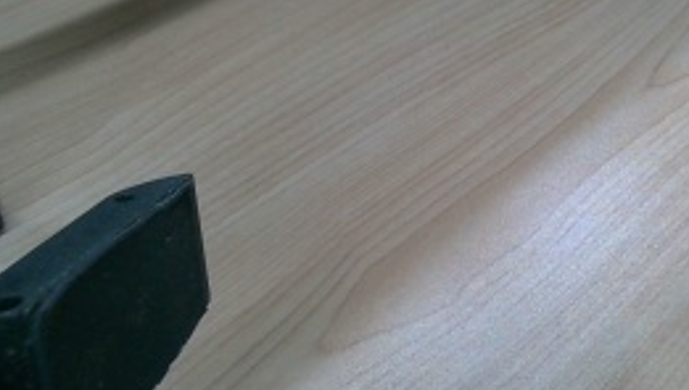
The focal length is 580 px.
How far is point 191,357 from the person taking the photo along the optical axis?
0.143 m

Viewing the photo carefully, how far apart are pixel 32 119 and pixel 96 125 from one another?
0.096 ft

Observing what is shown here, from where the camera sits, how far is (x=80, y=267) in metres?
0.072

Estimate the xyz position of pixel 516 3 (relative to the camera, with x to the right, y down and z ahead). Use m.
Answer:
(0.068, -0.076, 0.217)

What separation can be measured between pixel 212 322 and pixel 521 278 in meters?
0.076

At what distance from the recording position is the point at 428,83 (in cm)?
19.4

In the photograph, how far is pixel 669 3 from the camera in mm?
196

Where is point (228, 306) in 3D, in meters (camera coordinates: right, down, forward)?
(-0.028, 0.028, 0.150)

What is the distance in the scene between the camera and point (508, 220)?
14.8 centimetres

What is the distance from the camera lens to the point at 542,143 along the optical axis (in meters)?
0.164

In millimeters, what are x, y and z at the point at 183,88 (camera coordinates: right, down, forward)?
(-60, -40, 223)

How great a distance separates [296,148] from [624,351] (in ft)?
0.367

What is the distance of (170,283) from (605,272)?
0.097 m

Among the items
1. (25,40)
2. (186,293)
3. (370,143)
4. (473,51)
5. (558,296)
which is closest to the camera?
(186,293)

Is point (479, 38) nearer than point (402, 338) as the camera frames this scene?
No

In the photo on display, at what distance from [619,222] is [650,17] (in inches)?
3.87

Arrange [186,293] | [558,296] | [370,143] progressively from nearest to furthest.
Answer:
[186,293] < [558,296] < [370,143]

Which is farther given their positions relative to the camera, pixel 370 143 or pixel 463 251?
pixel 370 143

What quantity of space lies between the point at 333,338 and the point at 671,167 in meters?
0.101

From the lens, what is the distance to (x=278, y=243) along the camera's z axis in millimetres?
161

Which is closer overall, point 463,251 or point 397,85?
point 463,251

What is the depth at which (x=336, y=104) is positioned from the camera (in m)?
0.197

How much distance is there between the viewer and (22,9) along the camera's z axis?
0.300 m
